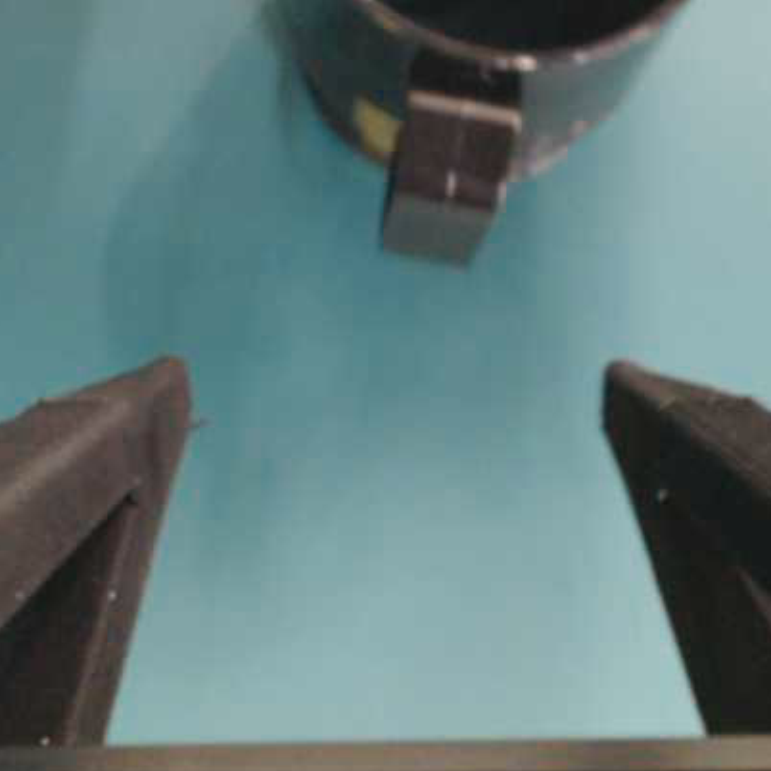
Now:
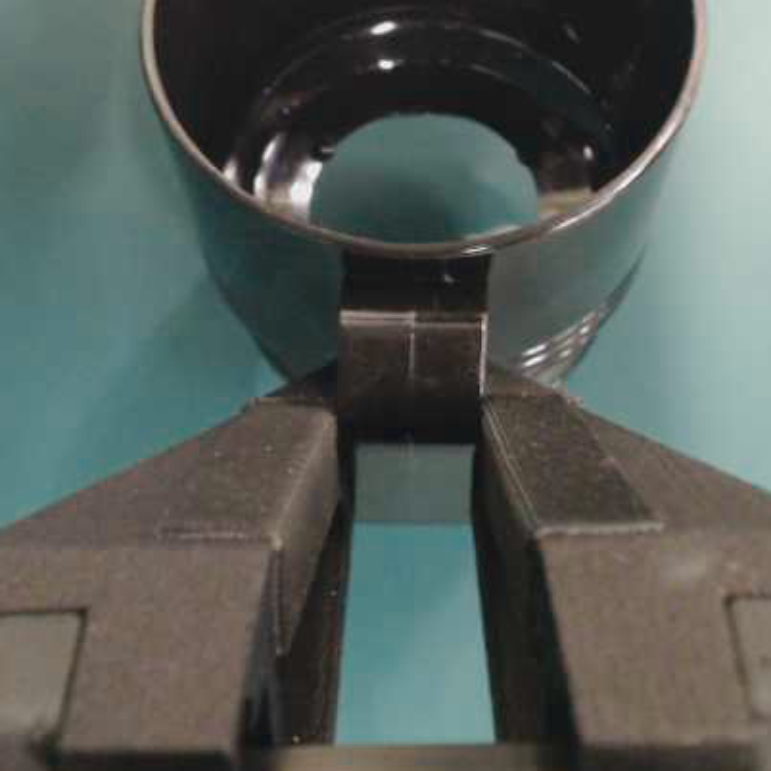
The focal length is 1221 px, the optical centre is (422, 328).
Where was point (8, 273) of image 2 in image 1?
out of view
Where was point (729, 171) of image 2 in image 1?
out of view
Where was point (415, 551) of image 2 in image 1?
out of view
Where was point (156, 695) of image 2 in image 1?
out of view
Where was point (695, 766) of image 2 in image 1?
on the gripper
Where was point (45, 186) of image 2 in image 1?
out of view
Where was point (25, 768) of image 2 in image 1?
out of view
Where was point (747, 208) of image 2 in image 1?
out of view
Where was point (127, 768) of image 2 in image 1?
on the gripper
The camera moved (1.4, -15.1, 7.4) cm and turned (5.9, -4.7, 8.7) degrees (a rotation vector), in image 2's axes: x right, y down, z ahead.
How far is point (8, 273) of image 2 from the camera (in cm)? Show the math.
Match in image 1: out of view, so can't triangulate
Estimated depth: about 22.4 cm
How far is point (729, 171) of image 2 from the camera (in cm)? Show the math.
Match in image 1: out of view, so can't triangulate
Estimated depth: about 22.9 cm
